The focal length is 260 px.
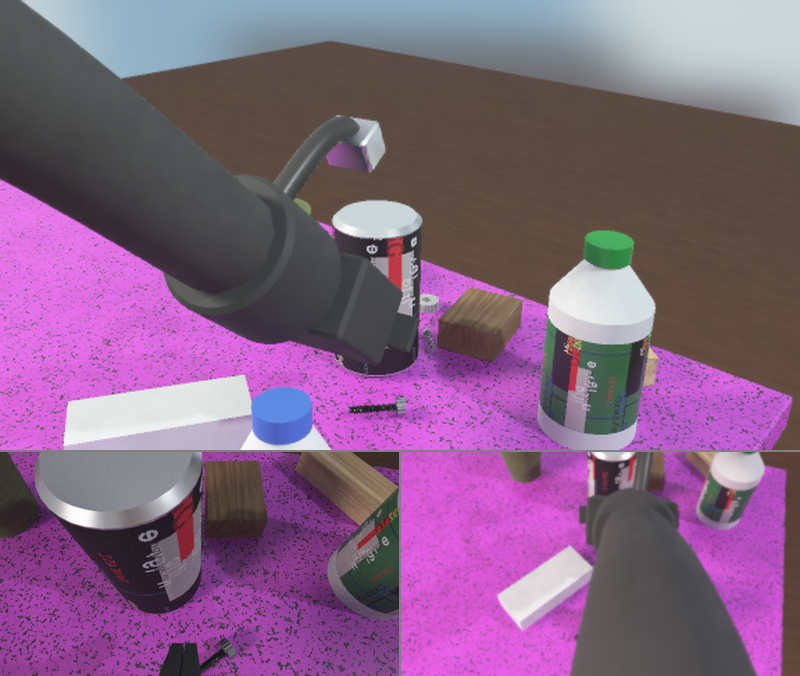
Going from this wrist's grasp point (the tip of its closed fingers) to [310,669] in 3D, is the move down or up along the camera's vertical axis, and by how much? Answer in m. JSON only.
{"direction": "down", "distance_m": 0.032}

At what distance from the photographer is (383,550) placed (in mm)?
146

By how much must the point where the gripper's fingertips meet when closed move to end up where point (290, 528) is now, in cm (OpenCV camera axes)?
(8.8, -7.2, 10.1)

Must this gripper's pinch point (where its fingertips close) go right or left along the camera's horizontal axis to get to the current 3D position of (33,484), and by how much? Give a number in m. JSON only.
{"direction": "left", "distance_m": 0.155}

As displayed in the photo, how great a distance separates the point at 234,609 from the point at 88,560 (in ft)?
0.418

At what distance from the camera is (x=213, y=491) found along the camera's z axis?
0.211m

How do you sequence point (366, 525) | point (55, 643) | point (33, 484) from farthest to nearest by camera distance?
point (33, 484), point (55, 643), point (366, 525)

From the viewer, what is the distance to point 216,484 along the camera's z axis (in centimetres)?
21.4

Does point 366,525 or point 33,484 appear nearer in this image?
point 366,525

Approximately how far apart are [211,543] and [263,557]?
0.147 feet

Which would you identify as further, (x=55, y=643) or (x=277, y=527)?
(x=277, y=527)

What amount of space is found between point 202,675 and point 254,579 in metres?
0.083

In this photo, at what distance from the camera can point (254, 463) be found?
0.738ft

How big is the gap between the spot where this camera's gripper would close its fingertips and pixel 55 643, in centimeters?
11.4

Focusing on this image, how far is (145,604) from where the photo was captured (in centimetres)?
17.0

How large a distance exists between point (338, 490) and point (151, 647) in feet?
0.677

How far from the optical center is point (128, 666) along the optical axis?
0.587 ft

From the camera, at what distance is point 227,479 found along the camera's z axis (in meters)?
0.217

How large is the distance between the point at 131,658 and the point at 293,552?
0.154 metres

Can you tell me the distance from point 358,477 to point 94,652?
0.835ft

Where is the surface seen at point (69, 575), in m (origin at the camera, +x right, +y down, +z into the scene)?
(-0.106, 0.009, 0.209)

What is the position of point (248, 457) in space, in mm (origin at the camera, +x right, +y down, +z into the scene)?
(51, -110, 267)

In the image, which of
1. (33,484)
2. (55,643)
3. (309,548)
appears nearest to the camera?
(55,643)

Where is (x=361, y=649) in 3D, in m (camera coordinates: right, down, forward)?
(0.116, 0.062, 0.183)

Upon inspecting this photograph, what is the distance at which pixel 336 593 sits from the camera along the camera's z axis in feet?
0.658

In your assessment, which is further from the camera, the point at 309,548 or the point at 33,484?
the point at 33,484

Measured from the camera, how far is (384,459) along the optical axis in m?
1.482
